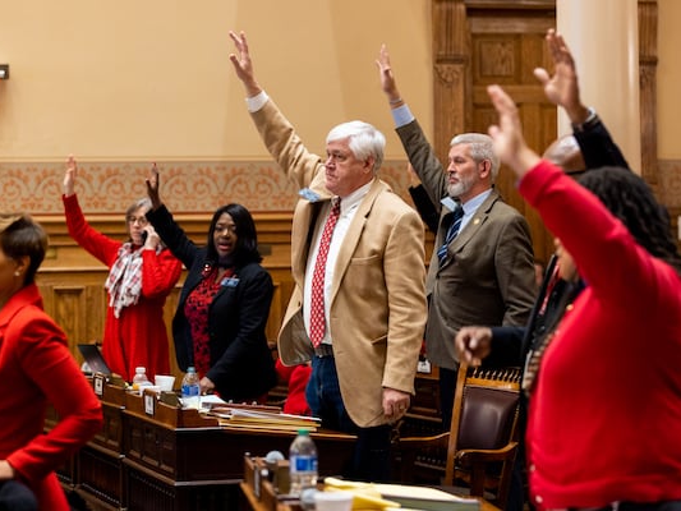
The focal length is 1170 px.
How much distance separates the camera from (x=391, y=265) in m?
4.09

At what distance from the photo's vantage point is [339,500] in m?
2.53

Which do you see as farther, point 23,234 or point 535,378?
point 23,234

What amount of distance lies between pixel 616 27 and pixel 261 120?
149 centimetres

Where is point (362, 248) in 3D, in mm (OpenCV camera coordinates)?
(76, -25, 4114)

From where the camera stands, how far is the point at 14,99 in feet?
23.1

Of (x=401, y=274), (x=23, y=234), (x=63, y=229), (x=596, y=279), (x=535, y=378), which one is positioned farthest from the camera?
(x=63, y=229)

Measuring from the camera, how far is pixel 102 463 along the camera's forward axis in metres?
5.13

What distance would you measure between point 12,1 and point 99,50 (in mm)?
584

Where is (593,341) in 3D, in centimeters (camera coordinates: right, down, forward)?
(47, 16, 216)

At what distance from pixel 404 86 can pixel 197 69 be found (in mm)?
1310

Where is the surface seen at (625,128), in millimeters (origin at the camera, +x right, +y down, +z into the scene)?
(1115, -498, 4584)

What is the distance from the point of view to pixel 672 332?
7.01 feet

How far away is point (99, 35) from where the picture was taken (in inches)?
281

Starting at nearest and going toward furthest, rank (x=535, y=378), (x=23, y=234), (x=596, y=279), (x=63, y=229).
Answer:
(x=596, y=279), (x=535, y=378), (x=23, y=234), (x=63, y=229)

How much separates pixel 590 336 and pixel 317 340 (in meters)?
2.07

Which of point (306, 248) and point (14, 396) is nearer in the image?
point (14, 396)

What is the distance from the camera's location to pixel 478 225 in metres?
4.51

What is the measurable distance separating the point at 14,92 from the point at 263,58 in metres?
1.53

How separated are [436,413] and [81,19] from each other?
3.36 meters

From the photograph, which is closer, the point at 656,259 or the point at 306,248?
the point at 656,259

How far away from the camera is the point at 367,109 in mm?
7395

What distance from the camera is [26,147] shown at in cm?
705
